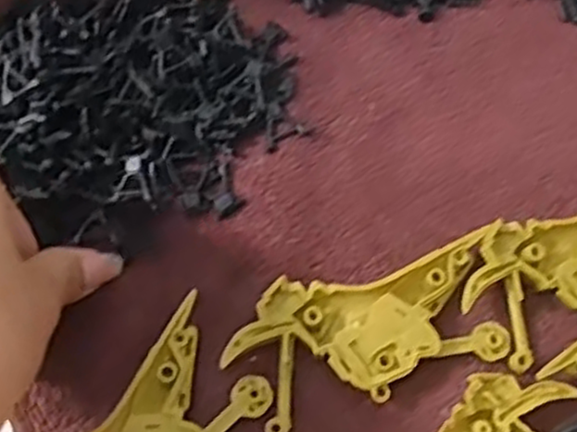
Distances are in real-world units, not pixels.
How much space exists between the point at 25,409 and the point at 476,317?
166 millimetres

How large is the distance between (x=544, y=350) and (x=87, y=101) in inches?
7.75

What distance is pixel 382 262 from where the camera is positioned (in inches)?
11.04

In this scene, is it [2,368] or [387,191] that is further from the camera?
[387,191]

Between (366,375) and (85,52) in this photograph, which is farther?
(85,52)

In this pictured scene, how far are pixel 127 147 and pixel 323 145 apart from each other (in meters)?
0.077

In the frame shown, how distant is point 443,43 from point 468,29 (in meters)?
0.014

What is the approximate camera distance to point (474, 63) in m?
0.308

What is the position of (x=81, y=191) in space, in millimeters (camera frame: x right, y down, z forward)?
(-79, -9, 293)

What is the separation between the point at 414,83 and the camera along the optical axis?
307 millimetres

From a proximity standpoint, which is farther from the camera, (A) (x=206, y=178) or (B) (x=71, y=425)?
(A) (x=206, y=178)

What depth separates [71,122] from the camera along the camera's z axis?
289 mm

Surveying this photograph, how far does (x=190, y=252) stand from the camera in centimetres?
28.7

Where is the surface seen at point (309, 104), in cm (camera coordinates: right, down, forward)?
(0.9, -4.6, 30.3)

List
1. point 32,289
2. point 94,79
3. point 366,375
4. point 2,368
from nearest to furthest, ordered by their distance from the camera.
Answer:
point 2,368, point 32,289, point 366,375, point 94,79

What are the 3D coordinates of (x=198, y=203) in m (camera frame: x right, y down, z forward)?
(-0.035, -0.005, 0.291)

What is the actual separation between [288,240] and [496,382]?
0.094m

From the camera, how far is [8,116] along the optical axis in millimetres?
290

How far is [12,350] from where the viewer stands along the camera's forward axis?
0.199m

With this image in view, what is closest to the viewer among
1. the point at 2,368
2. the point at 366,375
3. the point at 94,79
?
the point at 2,368

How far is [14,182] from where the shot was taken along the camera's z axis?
285 mm

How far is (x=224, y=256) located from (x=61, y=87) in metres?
0.091

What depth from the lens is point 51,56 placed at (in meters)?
0.294
